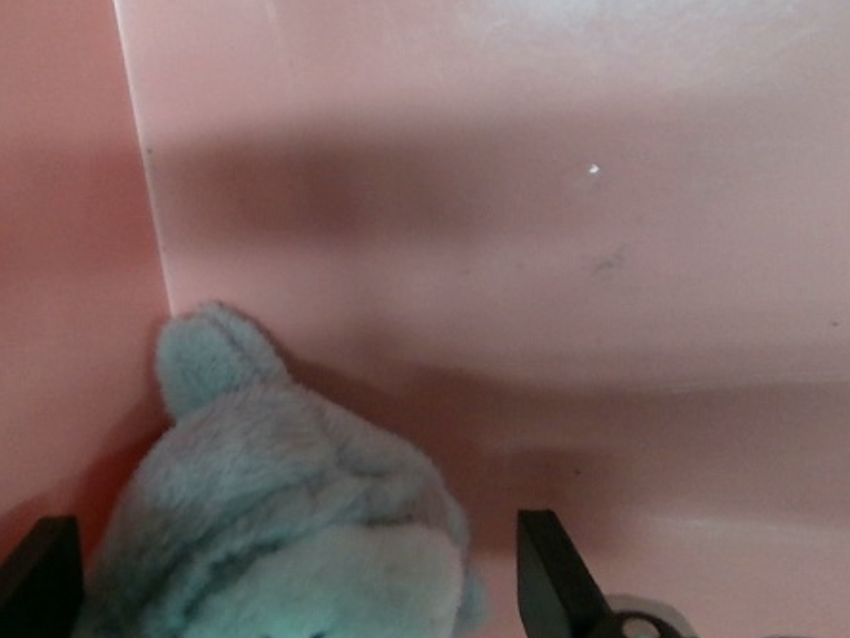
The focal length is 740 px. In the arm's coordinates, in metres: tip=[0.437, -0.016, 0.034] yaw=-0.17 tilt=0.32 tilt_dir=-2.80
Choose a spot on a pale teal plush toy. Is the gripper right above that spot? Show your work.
Pale teal plush toy: at (281, 570)
Where the gripper would land: (299, 526)
Gap right in the picture ≈ 0.006 m (measured in the arm's xy plane; from this camera angle, the point appears left of the landing spot)
Gap up in the picture ≈ 0.011 m (measured in the arm's xy plane; from this camera angle, the point appears below the landing spot)
Picture right, in the arm's axes = (cos(yaw), sin(yaw)) = (cos(-0.17), sin(-0.17)) = (0.986, -0.169)
Picture up, in the arm's axes = (-sin(yaw), cos(yaw)) = (0.169, 0.986)
Move = gap right × picture right + gap up × picture up = 0.006 × (0.986, -0.169) + 0.011 × (0.169, 0.986) = (0.008, 0.010) m
Target = tip + move = (0.437, -0.016) + (0.008, 0.010) = (0.445, -0.006) m
Length of the move = √(0.008² + 0.010²) = 0.013 m
Lined up (within 0.02 m)? 0.013 < 0.02, so yes
